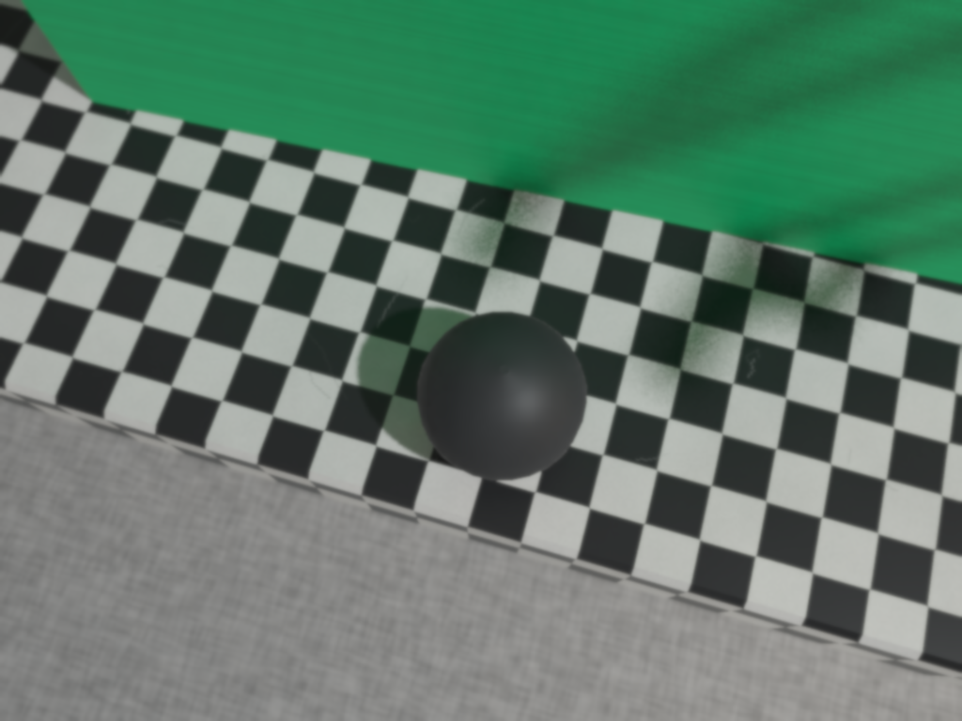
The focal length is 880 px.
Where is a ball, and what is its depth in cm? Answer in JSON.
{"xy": [502, 395], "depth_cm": 19.1}
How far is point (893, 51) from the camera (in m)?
0.169
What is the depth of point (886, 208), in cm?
21.8
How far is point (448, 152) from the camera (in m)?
0.241
